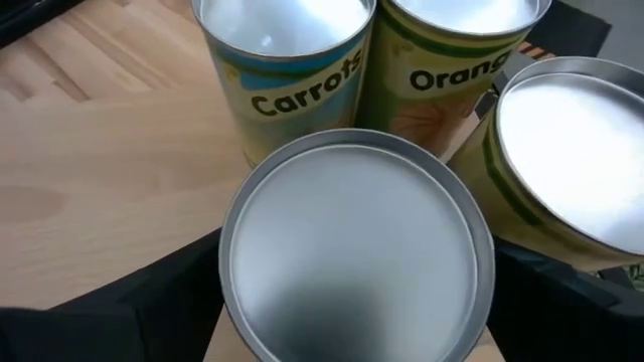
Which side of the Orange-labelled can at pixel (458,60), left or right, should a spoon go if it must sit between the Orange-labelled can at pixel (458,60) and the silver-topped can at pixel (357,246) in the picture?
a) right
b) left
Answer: b
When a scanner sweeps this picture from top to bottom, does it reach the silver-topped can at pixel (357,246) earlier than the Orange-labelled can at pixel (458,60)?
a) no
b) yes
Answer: a
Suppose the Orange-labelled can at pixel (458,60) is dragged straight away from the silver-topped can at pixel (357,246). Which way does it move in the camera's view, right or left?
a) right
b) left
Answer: a
